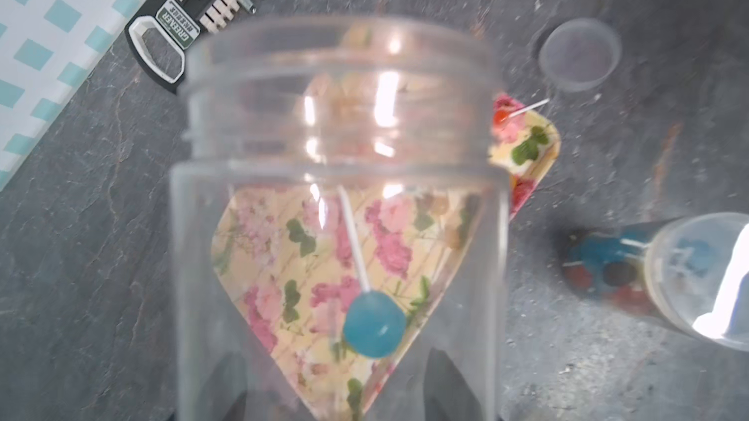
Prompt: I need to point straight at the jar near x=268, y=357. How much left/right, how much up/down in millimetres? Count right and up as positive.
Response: [-9, 44]

